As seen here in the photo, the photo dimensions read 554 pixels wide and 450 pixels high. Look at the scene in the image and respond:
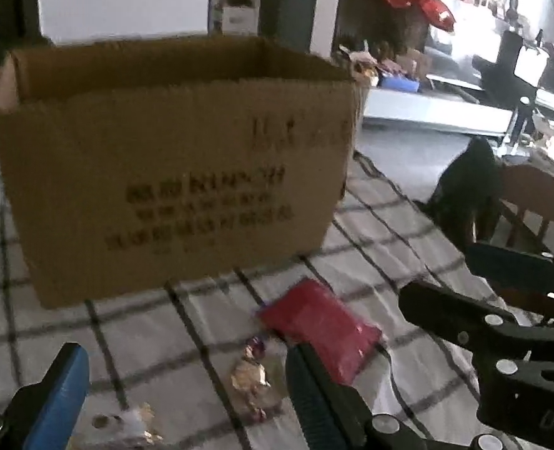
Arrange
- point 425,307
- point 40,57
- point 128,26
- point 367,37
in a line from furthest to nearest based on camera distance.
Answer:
1. point 367,37
2. point 128,26
3. point 40,57
4. point 425,307

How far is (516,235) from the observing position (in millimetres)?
504

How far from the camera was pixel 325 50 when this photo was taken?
2.425 meters

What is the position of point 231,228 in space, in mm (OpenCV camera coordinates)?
(-31, 3, 259)

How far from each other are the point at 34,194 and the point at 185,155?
0.085 m

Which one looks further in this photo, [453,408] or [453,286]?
[453,286]

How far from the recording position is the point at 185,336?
0.780 ft

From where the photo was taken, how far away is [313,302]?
0.259m

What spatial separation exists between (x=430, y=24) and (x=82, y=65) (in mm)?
2692

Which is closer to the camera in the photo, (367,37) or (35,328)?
(35,328)

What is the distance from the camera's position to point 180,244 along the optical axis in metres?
0.245

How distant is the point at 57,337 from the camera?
0.212 metres

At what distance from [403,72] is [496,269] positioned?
2.472 metres

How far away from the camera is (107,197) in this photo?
0.640 feet

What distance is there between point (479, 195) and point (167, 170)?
1.407 feet

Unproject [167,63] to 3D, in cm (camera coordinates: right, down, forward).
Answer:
(-8.7, -13.9, 29.8)

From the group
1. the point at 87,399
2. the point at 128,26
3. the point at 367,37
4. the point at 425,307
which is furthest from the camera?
the point at 367,37

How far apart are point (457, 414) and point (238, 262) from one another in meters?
0.199

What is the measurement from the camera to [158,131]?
18.6 cm

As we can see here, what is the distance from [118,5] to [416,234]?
47.51 inches

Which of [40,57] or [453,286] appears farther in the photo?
[453,286]

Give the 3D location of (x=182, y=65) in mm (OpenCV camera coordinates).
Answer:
(-76, -140, 305)

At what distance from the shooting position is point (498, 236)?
1.780ft
